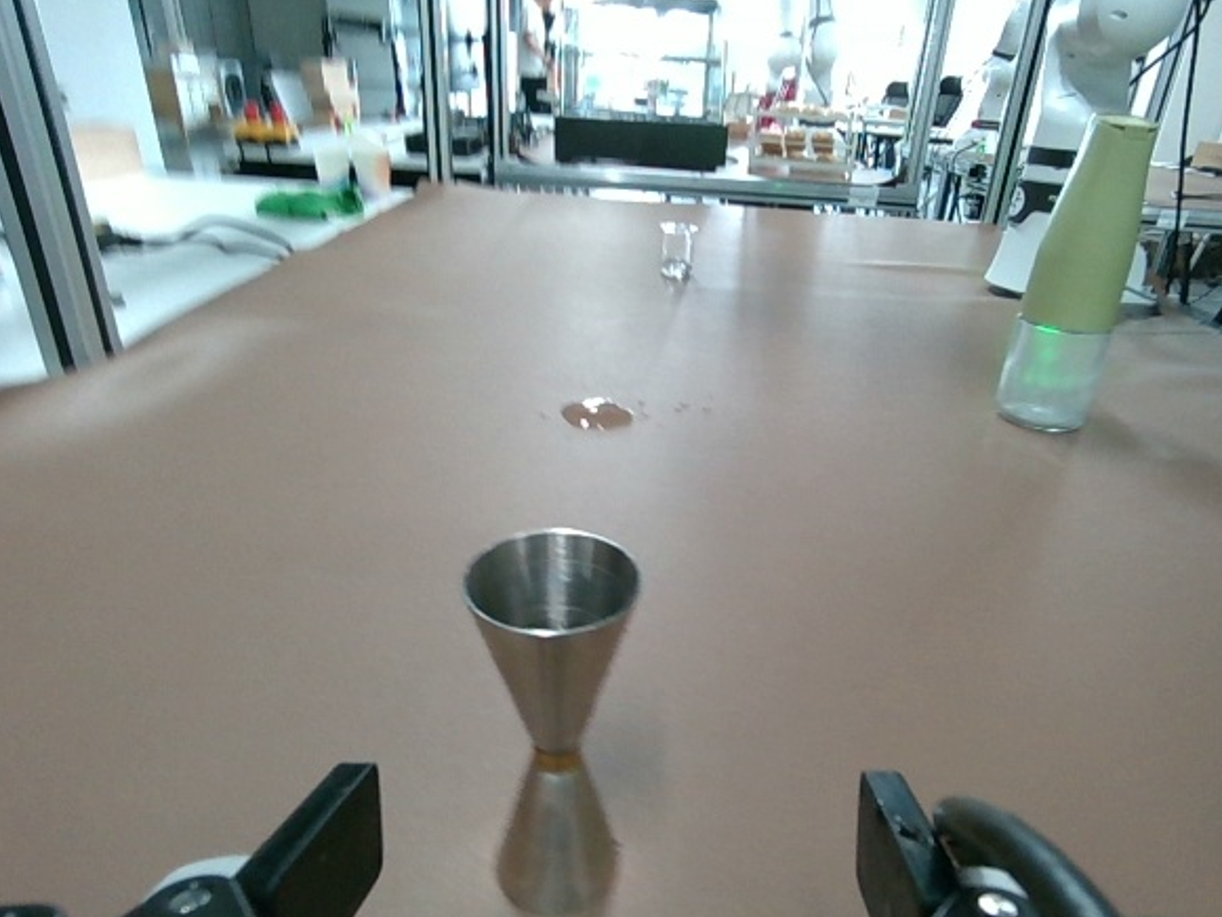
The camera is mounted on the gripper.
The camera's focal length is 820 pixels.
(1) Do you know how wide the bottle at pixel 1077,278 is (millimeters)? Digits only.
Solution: 65
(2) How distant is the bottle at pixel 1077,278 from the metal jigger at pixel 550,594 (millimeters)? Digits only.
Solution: 545
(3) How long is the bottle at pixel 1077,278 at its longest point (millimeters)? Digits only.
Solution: 233
